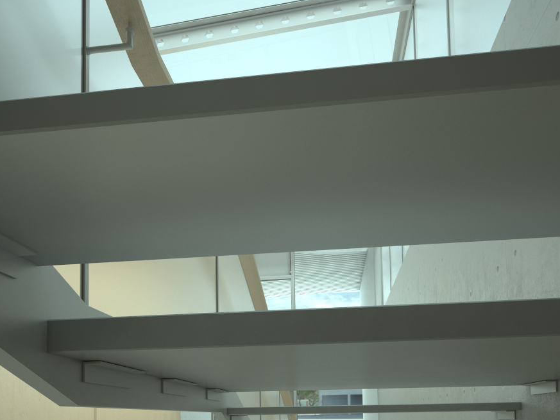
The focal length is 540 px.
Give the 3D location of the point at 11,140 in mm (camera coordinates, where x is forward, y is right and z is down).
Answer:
(659, -302, -74)

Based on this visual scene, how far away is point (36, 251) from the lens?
102 cm

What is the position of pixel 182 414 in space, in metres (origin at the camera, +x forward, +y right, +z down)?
(12.32, -2.35, 4.74)

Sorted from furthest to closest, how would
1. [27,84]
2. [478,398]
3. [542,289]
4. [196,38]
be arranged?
[196,38] > [478,398] > [542,289] > [27,84]

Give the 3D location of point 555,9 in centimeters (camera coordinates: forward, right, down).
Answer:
(262, 112, -77)

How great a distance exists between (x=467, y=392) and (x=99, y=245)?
3382 mm

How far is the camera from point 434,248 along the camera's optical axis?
17.1ft

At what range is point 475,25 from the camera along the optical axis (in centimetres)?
417

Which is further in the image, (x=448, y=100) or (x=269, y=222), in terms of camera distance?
(x=269, y=222)

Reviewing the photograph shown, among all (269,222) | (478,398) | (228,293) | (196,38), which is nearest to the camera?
(269,222)

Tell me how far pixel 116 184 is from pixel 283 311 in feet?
1.41

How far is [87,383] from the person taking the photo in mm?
1237

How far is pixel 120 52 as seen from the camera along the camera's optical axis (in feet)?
6.03

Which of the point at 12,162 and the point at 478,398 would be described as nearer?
the point at 12,162

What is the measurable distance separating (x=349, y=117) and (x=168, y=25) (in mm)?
7153

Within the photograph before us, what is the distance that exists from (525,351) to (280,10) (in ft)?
21.8

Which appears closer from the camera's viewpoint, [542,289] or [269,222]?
[269,222]

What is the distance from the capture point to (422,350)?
1.16 meters

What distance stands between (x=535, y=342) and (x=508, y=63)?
67 cm

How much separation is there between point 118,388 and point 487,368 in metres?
1.10

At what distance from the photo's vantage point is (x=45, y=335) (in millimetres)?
1093

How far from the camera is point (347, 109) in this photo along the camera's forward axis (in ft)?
2.05

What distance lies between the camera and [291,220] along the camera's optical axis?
91 centimetres
